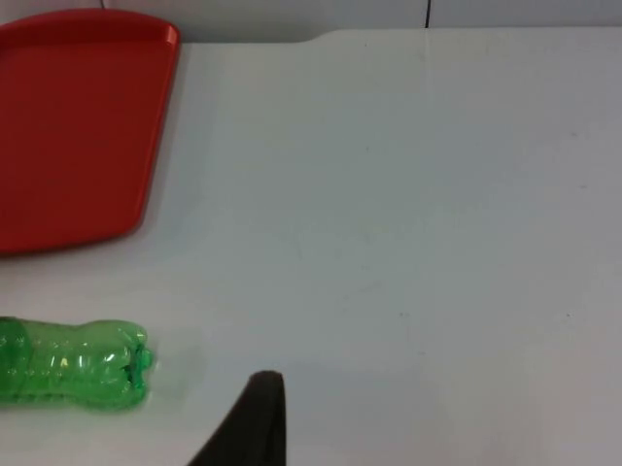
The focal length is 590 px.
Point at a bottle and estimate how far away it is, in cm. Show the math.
Pixel: (91, 364)
Opposite edges: (74, 402), (76, 325)
Apparent size = √((76 − 74)² + (402 − 325)²) = 77 px
True size ≈ 5.3 cm
Distance = focal length × true size ÷ apparent size = 590 × 5.3 ÷ 77 = 40.6 cm
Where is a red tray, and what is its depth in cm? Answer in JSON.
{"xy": [87, 73], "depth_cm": 68.9}
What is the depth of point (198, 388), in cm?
42.6
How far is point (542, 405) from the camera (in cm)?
40.7
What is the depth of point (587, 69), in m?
0.653
